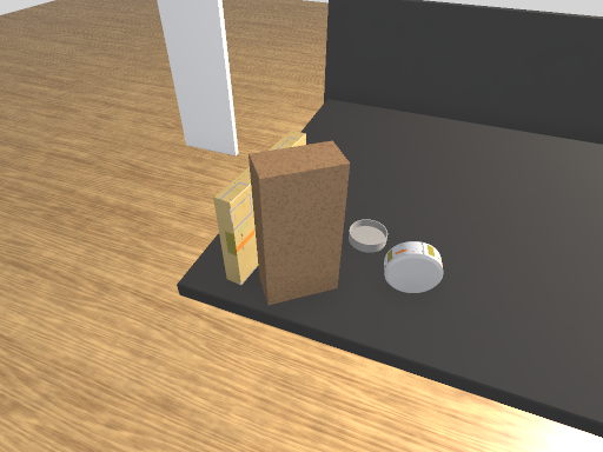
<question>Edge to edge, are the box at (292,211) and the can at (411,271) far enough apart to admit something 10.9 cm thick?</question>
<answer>No</answer>
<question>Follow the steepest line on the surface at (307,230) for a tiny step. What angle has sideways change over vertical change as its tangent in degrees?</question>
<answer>0</answer>
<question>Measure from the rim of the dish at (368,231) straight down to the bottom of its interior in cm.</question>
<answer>1.4</answer>
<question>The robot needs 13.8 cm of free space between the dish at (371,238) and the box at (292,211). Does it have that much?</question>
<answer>No</answer>
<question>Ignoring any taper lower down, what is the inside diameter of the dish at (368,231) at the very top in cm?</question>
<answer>6.4</answer>
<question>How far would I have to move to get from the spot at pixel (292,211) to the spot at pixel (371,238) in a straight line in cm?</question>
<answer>25.6</answer>
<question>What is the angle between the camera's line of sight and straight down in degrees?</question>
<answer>49</answer>
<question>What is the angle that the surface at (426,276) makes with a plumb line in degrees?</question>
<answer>0</answer>
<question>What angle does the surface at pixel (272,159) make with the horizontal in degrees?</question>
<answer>0</answer>
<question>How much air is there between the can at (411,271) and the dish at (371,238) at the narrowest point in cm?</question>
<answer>5.6</answer>
